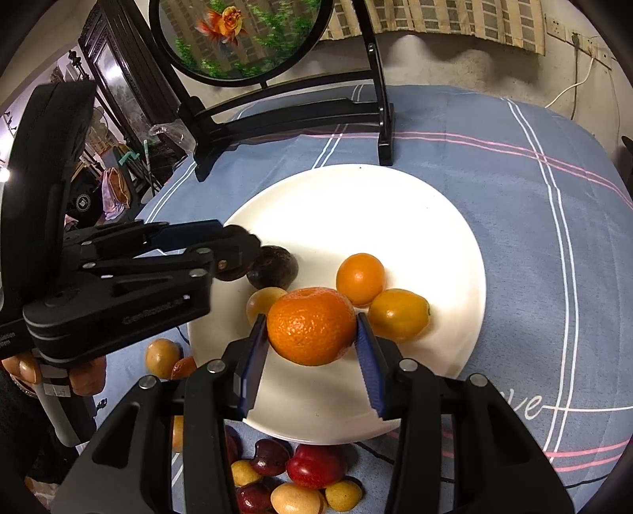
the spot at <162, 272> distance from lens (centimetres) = 9.4
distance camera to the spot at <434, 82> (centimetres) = 64.7
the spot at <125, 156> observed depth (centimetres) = 122.8
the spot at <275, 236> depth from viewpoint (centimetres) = 25.5
